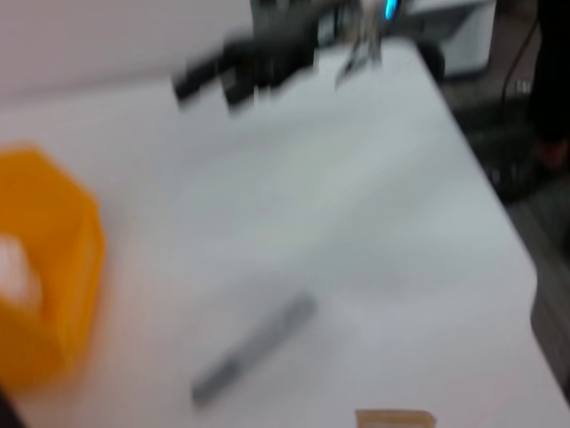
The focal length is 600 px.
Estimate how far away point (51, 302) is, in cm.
49.7
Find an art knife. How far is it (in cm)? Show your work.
Position in the image: (251, 350)
Edges: (192, 399), (314, 298)
Span in pixels = √((314 - 192)² + (399 - 298)²) = 158 px
True span ≈ 11.6 cm
Depth = focal length · true span / span in pixels = 600 · 11.6 / 158 = 44.1 cm
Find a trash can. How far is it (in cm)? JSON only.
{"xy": [31, 241], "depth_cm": 50.9}
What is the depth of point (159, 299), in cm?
48.9
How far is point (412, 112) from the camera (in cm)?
63.8
